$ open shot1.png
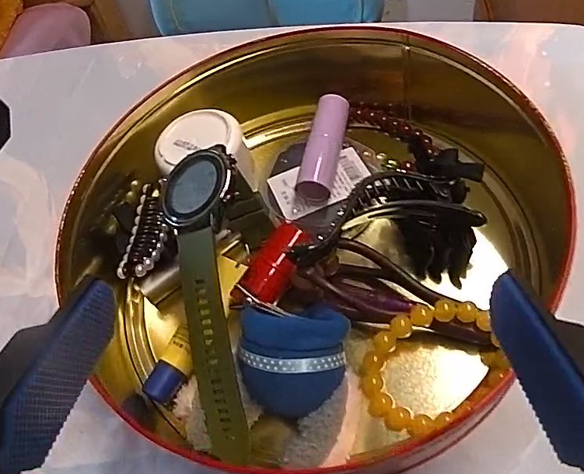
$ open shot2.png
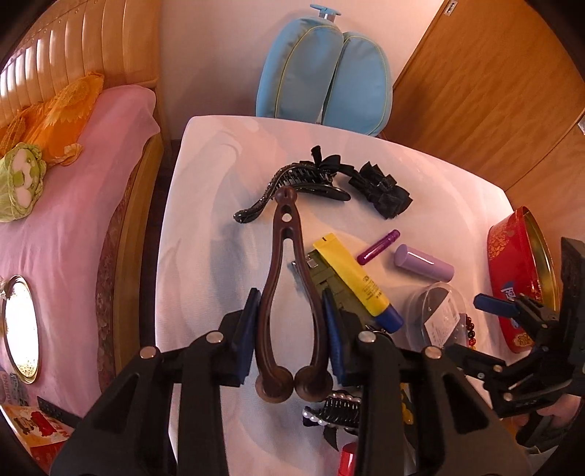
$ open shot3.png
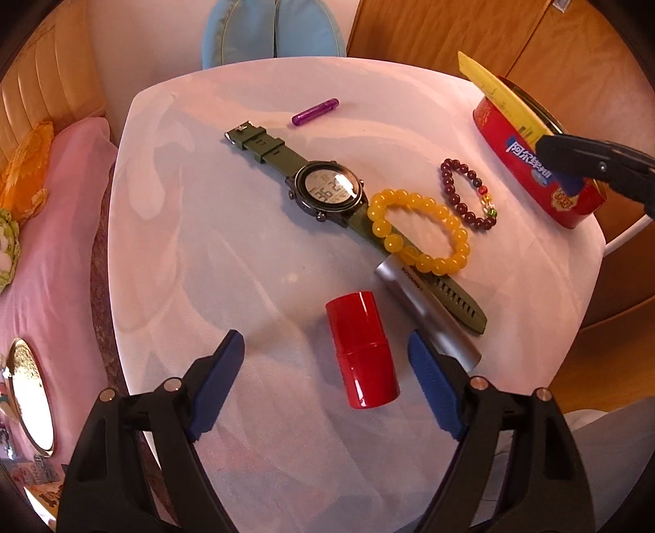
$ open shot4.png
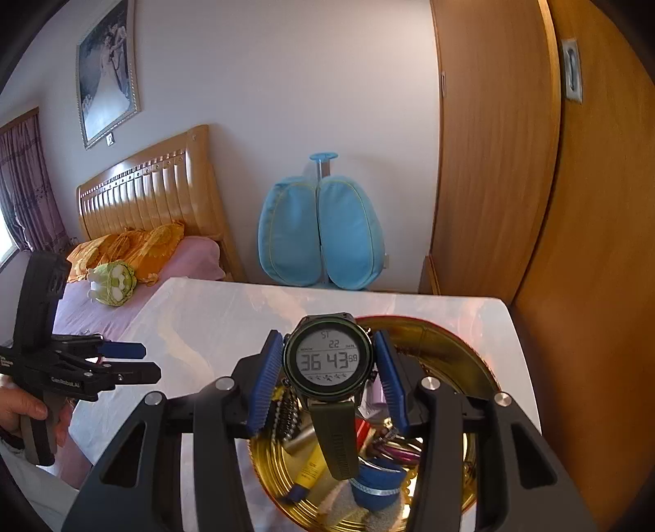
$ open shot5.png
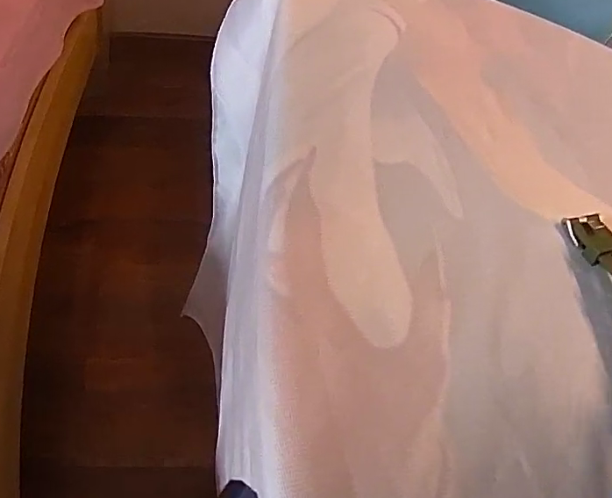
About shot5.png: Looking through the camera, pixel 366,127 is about 22.1cm away.
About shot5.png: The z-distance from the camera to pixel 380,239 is 19.4cm.
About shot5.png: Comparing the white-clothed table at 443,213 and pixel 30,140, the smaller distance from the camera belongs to the white-clothed table at 443,213.
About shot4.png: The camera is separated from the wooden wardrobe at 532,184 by 30.1cm.
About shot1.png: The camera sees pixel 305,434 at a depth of 21.4cm.
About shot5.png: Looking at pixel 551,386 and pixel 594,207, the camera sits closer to pixel 551,386.
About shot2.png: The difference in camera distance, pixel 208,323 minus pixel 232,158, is -6.5cm.
